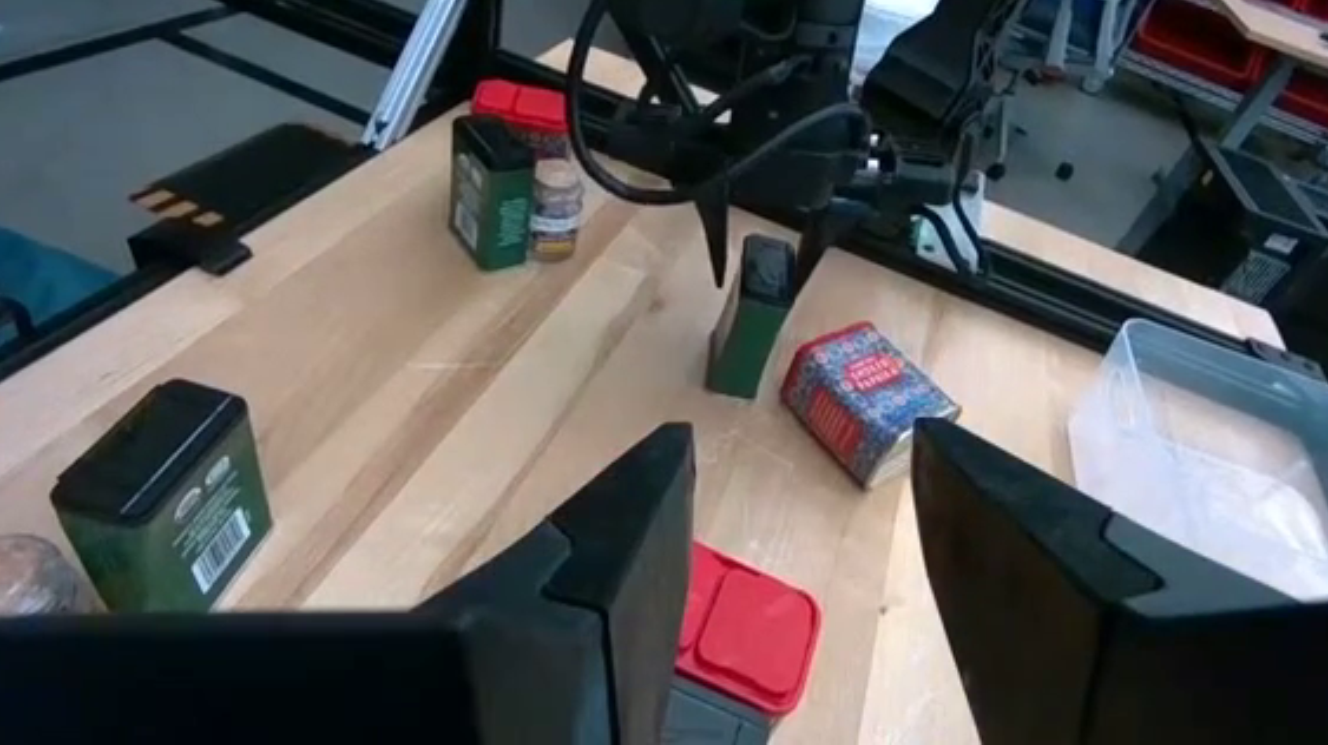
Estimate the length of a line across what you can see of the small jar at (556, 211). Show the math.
Actual size: about 6.6 cm
Endpoints: (553, 261), (560, 160)
Apparent size = sqrt((560 - 553)^2 + (261 - 160)^2) = 101 px
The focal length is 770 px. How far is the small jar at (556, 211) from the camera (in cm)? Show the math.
Depth = focal length * actual size / apparent size = 770 * 6.6 / 101 = 50.3 cm
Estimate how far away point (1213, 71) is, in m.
4.019
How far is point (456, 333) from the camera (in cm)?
44.3
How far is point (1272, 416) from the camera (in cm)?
57.1
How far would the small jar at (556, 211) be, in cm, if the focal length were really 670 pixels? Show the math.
Depth = focal length * actual size / apparent size = 670 * 6.6 / 101 = 43.8 cm
